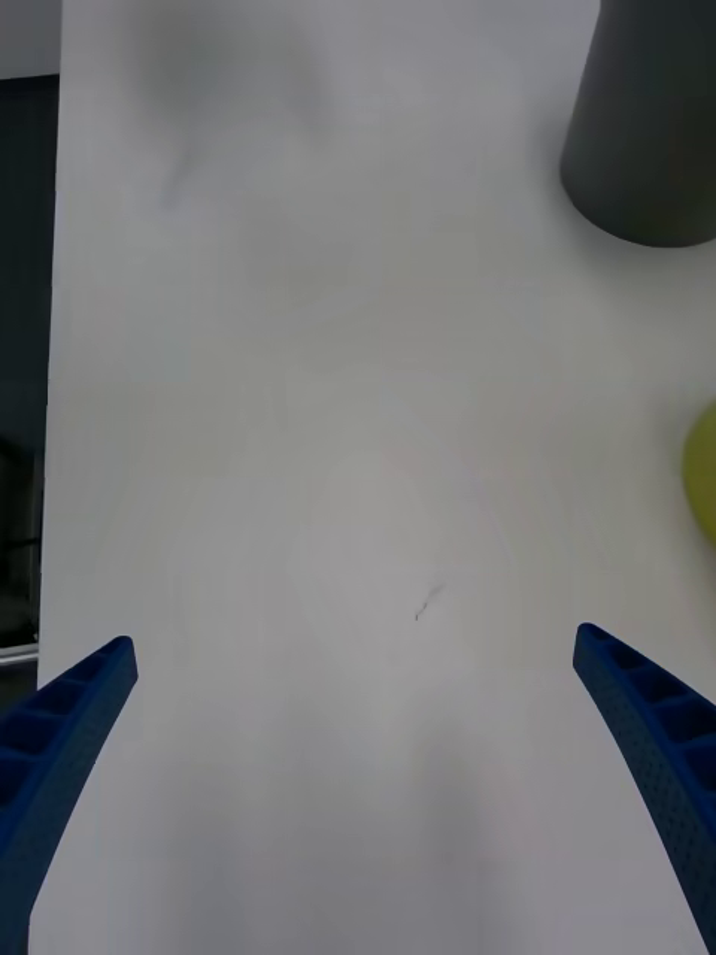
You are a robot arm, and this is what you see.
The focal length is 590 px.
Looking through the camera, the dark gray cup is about 41 cm away.
